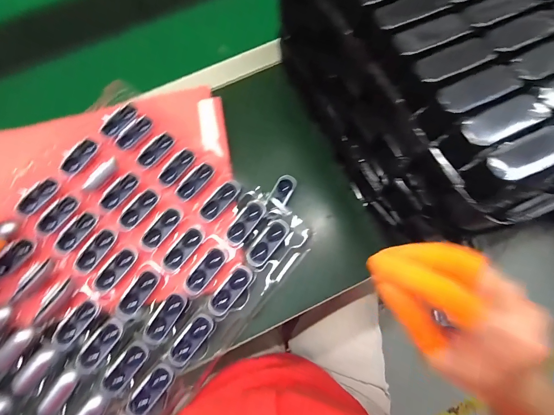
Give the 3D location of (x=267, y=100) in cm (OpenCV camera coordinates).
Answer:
(-1.6, -18.0, 47.9)

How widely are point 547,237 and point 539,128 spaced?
121.2cm

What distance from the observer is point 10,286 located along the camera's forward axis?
1.118 feet

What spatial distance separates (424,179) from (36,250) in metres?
0.44

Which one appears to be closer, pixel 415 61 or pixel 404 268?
pixel 404 268

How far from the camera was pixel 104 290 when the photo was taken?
337 millimetres

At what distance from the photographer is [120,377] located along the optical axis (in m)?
0.32

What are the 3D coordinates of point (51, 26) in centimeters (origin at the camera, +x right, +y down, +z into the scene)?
(-40.9, -32.7, 51.8)

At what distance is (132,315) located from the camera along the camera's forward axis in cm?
33.1

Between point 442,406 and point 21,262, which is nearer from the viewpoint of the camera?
point 21,262

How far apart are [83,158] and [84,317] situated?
0.20 metres

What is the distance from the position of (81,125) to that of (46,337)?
0.873ft

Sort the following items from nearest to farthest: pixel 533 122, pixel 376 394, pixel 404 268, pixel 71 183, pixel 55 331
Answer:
pixel 404 268
pixel 533 122
pixel 55 331
pixel 71 183
pixel 376 394

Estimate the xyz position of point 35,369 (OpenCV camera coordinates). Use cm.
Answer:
(-27.1, 18.2, 32.0)

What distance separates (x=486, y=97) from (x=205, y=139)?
316 mm

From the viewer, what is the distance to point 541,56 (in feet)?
0.76

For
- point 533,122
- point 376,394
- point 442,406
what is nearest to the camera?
point 533,122

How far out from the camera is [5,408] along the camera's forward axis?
1.043ft

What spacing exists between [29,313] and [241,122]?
1.270 ft

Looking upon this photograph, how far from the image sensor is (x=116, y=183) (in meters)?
0.37

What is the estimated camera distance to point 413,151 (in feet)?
0.78

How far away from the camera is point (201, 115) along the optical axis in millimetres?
410

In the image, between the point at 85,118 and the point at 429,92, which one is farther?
the point at 85,118
